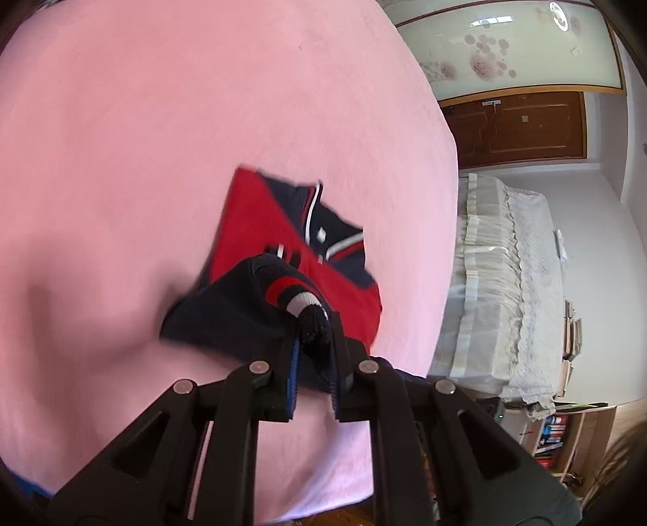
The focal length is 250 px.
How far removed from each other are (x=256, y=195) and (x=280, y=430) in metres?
0.31

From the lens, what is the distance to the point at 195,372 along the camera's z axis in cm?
21.7

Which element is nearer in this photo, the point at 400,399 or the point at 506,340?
the point at 400,399

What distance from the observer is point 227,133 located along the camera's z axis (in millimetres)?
251

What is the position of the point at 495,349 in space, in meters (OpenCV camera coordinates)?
(0.924, 0.457, 0.980)

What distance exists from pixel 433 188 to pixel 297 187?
0.69 meters

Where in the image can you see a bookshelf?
(558,433)

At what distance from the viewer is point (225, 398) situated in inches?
2.43

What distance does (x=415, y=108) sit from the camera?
75.4 centimetres

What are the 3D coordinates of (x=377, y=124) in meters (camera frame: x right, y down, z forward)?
(0.142, -0.323, 0.511)

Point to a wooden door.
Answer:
(518,126)

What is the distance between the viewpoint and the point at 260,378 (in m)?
0.07

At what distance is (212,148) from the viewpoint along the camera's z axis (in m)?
0.24

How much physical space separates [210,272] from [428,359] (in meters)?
0.79

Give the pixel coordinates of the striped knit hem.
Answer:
(299, 299)

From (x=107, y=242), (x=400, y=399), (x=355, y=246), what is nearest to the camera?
(x=400, y=399)

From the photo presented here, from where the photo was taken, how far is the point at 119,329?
0.541 feet

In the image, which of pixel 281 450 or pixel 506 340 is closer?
pixel 281 450

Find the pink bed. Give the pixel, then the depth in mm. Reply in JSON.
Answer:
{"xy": [162, 121], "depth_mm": 194}

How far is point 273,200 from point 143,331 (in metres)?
0.21

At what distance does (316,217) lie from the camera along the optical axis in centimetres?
34.0
